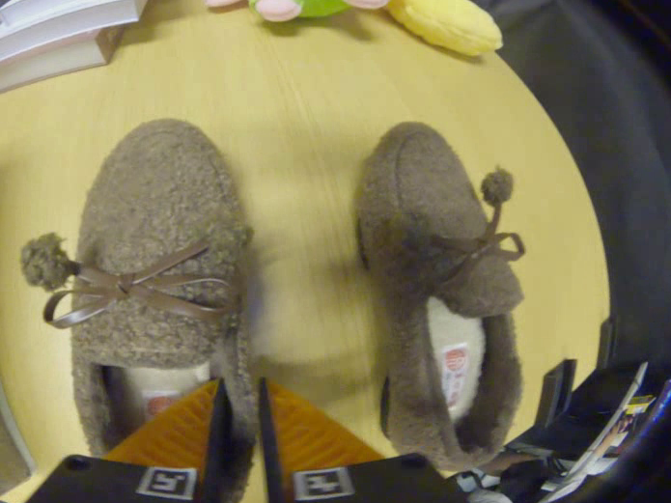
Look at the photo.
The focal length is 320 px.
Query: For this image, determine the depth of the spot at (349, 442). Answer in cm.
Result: 8.7cm.
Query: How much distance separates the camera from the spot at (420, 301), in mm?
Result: 140mm.
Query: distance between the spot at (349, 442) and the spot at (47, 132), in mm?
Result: 299mm.
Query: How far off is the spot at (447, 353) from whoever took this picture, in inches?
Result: 6.2in.
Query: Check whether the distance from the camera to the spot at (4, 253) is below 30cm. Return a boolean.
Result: True
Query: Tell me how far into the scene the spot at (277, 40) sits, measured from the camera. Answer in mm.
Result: 246mm.
